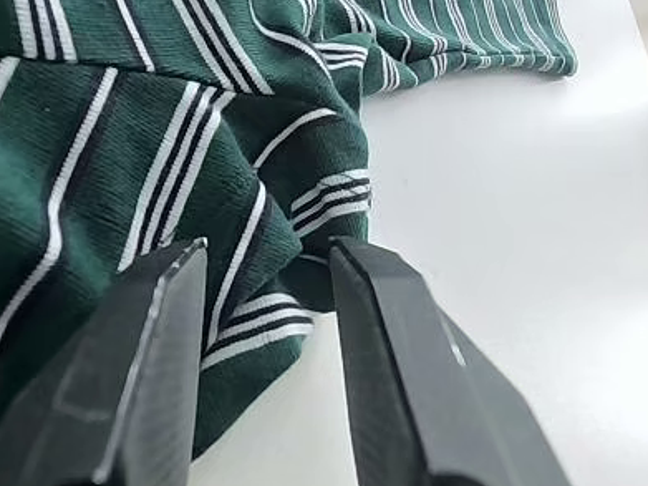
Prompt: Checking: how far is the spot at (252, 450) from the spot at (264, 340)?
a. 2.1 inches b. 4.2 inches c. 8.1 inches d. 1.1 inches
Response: d

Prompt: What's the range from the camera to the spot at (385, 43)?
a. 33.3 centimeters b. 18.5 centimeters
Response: b

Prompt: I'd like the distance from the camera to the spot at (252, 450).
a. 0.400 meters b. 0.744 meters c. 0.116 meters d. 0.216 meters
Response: c

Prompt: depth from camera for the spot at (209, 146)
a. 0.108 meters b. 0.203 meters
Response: a

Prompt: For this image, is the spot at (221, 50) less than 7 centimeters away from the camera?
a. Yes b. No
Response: b

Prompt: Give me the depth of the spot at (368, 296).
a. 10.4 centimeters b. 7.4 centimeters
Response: b

